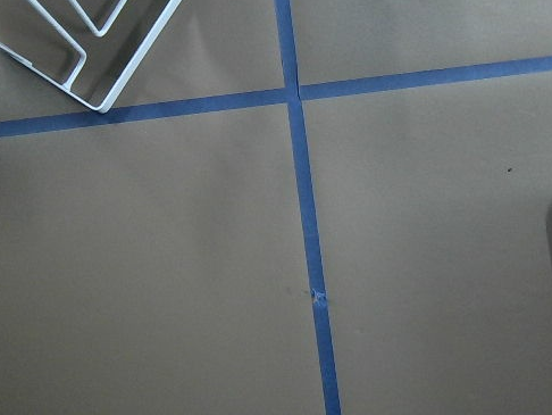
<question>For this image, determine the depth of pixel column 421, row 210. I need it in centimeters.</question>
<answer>Approximately 35.1 centimeters.</answer>
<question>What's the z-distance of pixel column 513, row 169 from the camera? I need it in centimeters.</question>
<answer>About 35.4 centimeters.</answer>
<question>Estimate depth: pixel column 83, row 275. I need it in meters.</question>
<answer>Estimated at 0.338 meters.</answer>
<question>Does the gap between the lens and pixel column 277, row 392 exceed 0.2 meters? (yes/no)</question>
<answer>Yes.</answer>
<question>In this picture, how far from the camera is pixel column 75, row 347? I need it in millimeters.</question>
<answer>It's roughly 338 millimeters from the lens.</answer>
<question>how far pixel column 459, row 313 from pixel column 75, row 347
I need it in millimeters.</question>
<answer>Close to 251 millimeters.</answer>
